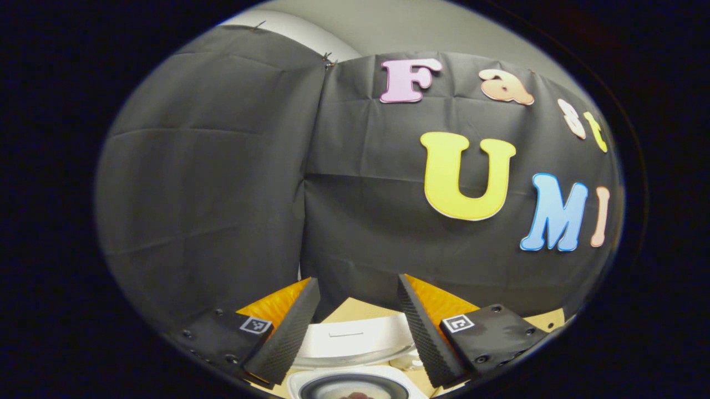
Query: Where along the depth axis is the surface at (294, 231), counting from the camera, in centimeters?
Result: 80.0cm
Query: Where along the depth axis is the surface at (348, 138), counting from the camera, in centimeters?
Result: 75.6cm
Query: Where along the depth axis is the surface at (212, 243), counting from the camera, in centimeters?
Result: 47.6cm
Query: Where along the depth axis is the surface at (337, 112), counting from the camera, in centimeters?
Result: 77.7cm
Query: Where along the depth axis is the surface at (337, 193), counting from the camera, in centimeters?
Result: 77.9cm
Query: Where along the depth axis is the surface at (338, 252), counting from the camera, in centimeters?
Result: 78.1cm
